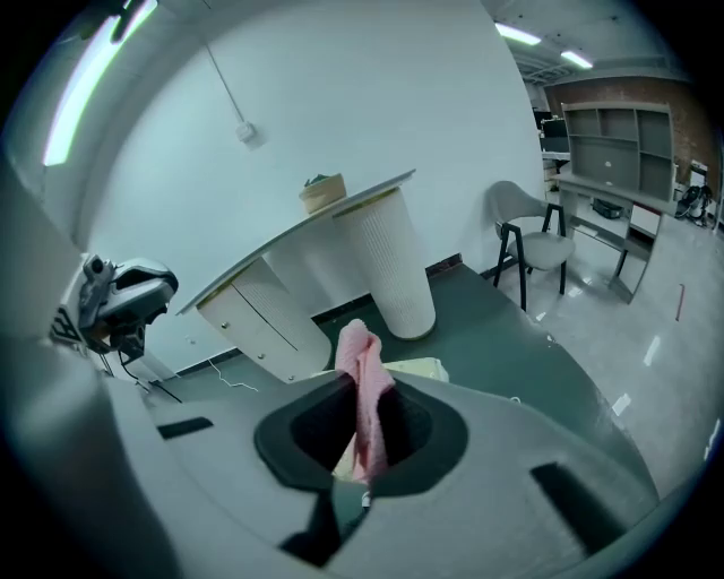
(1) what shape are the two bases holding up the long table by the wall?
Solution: they're rounded, like wide columns with curved sides.
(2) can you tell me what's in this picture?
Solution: a wide fisheye view of a room where a gripper holds a pink cloth, with a white table against the wall, a grey chair and a desk with shelves off to the right.
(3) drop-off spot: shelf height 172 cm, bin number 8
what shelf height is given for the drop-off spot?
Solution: 172 cm
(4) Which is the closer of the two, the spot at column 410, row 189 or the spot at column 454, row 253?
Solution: spot at column 410, row 189
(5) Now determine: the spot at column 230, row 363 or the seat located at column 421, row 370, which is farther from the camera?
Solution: spot at column 230, row 363
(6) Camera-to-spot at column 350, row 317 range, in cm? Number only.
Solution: 128.0
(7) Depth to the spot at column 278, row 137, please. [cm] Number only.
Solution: 69.1
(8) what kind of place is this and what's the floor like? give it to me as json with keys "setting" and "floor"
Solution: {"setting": "indoor office or workshop-like room", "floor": "dark green area next to shiny light grey flooring"}
